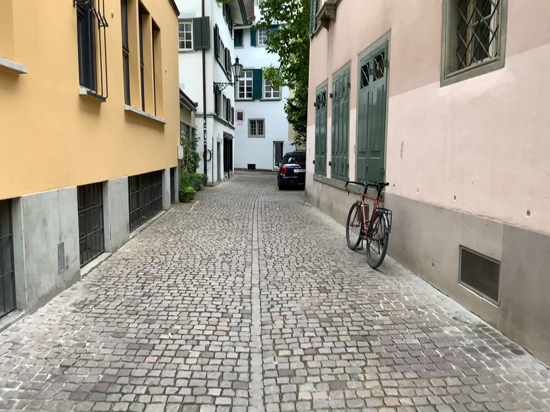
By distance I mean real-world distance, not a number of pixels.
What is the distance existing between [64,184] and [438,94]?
3951 millimetres

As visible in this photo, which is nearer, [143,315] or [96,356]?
[96,356]

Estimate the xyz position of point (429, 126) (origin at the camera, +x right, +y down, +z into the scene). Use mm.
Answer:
(1713, -857, 4918)

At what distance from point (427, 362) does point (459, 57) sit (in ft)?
9.65

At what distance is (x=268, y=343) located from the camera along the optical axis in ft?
11.7

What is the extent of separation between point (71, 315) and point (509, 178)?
3.78 metres

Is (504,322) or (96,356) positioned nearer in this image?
(96,356)

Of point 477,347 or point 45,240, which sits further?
point 45,240

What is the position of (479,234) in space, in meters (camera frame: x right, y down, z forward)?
(1.82, 0.24, 3.98)

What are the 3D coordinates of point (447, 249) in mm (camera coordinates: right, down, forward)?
(1750, 424, 4535)

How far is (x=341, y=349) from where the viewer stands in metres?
3.43

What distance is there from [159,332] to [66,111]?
8.29 feet

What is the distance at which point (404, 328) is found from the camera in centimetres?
379

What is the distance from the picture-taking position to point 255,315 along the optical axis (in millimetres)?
4164

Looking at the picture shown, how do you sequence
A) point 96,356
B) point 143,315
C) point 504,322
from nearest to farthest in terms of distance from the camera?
point 96,356
point 504,322
point 143,315

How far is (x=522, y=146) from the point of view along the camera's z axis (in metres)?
3.37

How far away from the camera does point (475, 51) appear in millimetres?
4262

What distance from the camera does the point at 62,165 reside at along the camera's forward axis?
4.60 m

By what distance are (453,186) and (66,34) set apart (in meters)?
4.14

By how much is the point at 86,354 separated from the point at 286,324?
5.28 ft

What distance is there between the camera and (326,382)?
9.75 ft

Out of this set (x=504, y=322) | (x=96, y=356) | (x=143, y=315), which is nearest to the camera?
(x=96, y=356)

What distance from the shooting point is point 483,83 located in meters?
3.92
